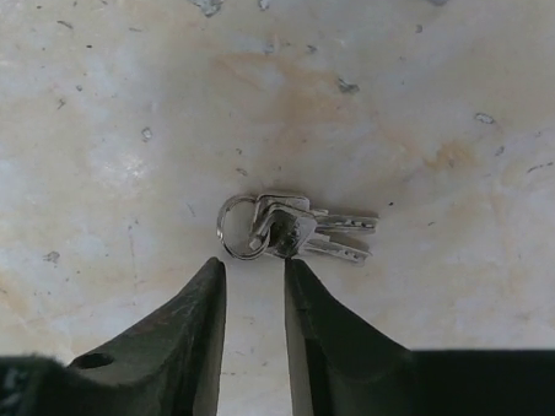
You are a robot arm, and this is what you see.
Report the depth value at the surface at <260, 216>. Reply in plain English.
Relative to the camera, the surface at <260, 216> sits at a depth of 147 millimetres.
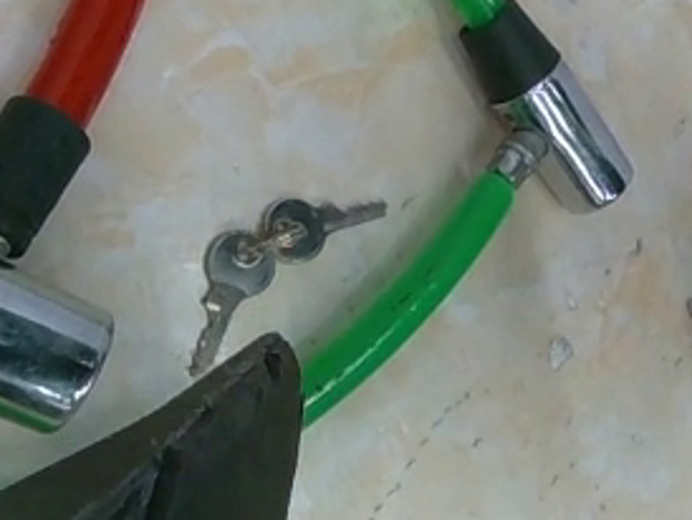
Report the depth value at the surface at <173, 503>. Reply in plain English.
Relative to the camera, the surface at <173, 503> sits at a depth of 100 millimetres.
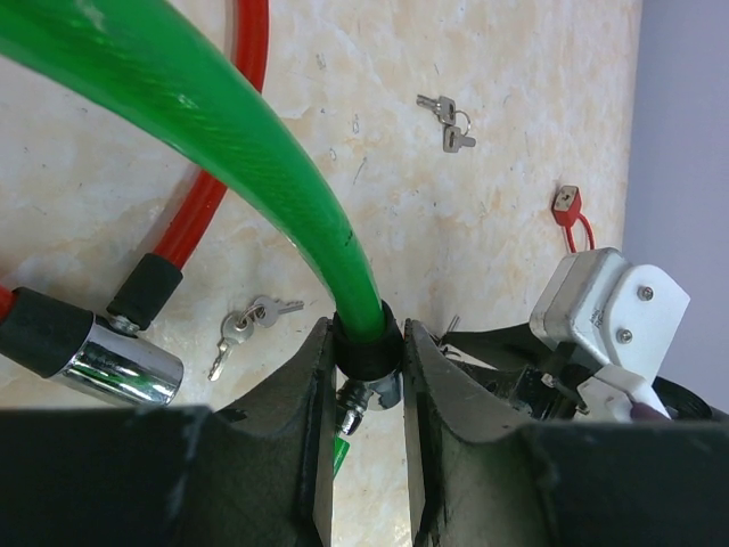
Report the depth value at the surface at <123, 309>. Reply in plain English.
Relative to the camera, the surface at <123, 309> sits at a depth of 156 millimetres.
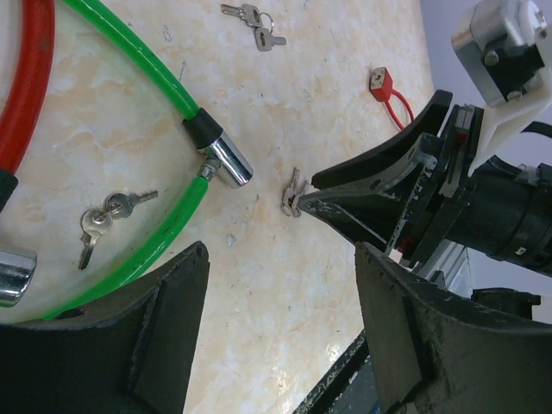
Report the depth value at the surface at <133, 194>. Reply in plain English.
Relative to the camera, the surface at <133, 194> sits at a depth of 195 millimetres.
